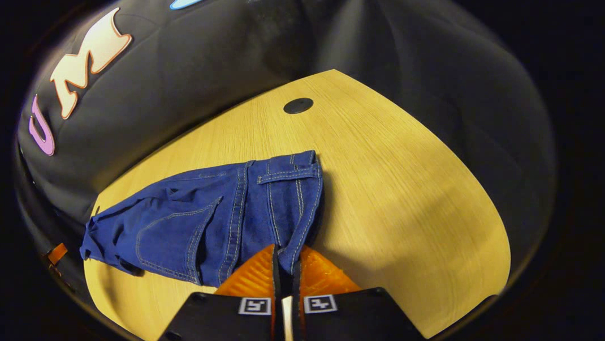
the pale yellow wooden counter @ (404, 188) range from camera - 161 mm
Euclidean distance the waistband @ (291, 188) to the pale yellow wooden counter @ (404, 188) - 115 mm
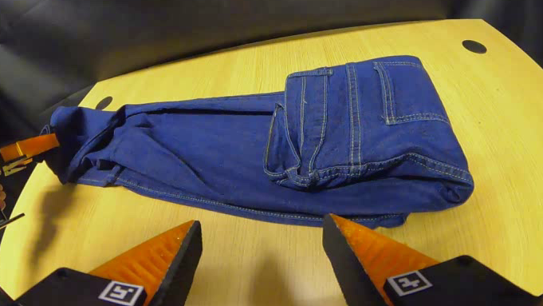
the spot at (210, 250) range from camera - 256 mm
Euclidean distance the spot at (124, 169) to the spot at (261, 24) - 397 mm
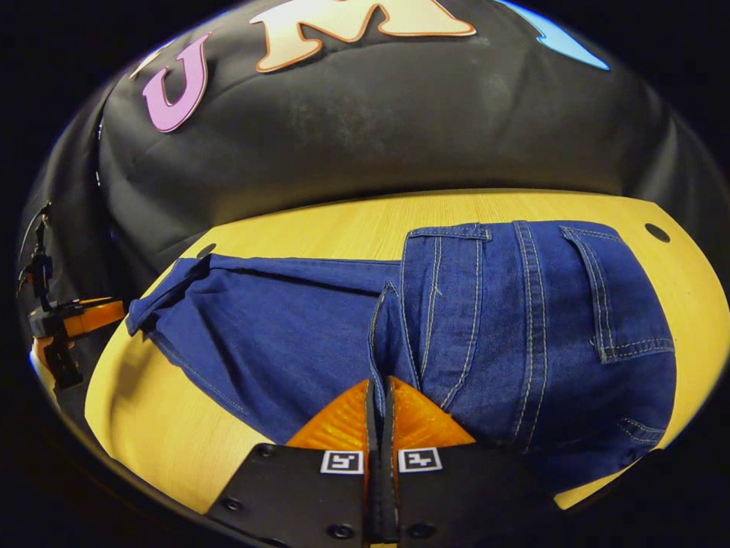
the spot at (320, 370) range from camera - 164 mm
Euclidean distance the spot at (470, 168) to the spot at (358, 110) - 195 mm
